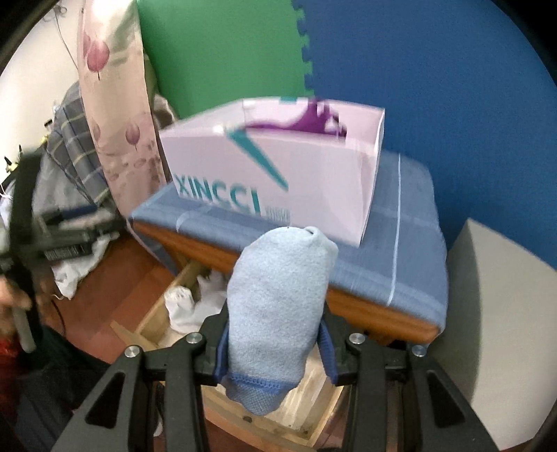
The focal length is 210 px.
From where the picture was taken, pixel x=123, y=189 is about 0.64 m away.
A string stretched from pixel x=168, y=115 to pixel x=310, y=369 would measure 0.94 m.
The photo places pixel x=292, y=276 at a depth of 0.09 m.
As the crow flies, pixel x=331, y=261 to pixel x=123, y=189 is 0.83 m.
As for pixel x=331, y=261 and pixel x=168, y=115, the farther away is pixel x=168, y=115.
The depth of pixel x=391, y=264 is 0.20 m.
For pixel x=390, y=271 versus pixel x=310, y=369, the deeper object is pixel x=310, y=369.
